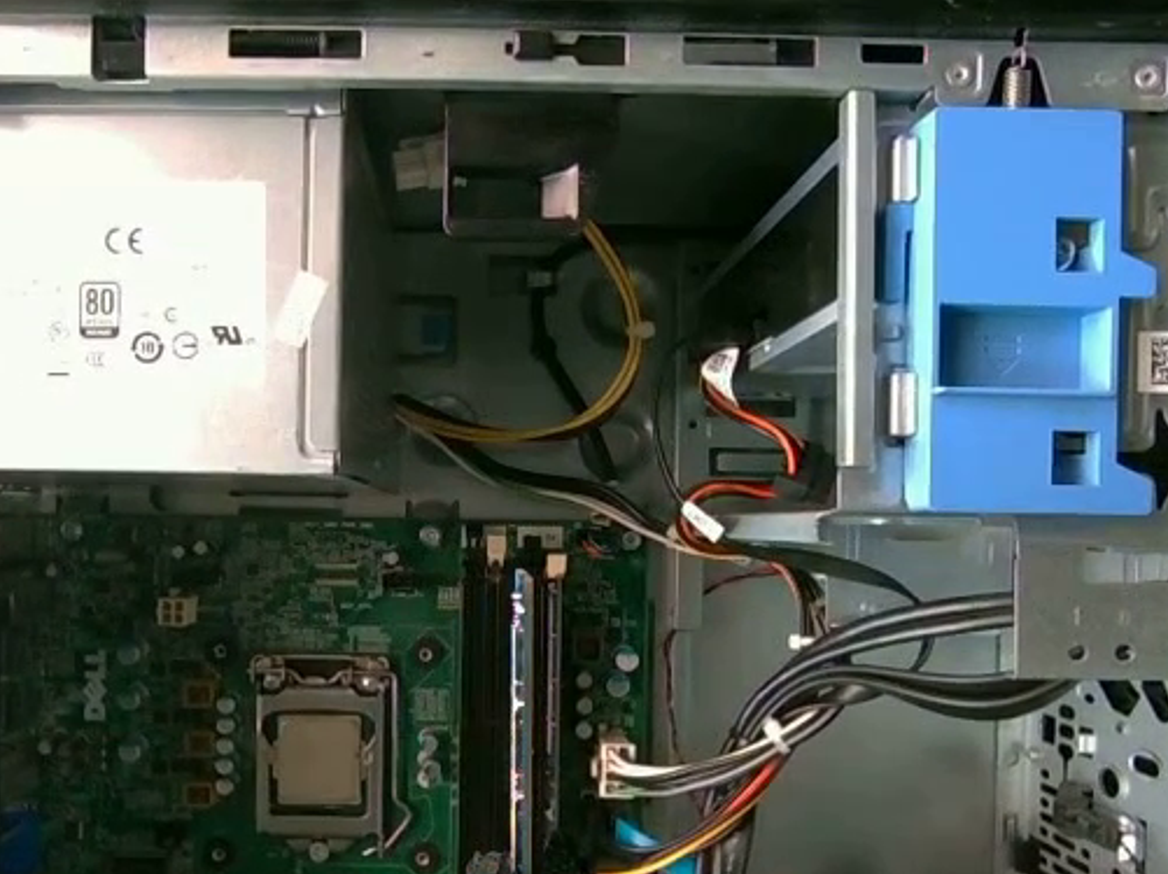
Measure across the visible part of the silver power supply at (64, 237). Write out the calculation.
Physical size ≈ 7.8 cm
Opposite edges: (59, 468), (68, 103)
Size in the image = √((68 − 59)² + (468 − 103)²) = 365 px
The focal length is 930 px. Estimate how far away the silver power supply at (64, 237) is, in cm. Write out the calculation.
Depth = focal length × physical size / size in the image = 930 × 7.8 / 365 = 19.9 cm
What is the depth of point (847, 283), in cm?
18.9
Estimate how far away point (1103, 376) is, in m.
0.183
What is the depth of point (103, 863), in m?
0.338
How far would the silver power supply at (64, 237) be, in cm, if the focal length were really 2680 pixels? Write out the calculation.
Depth = focal length × physical size / size in the image = 2680 × 7.8 / 365 = 57.3 cm
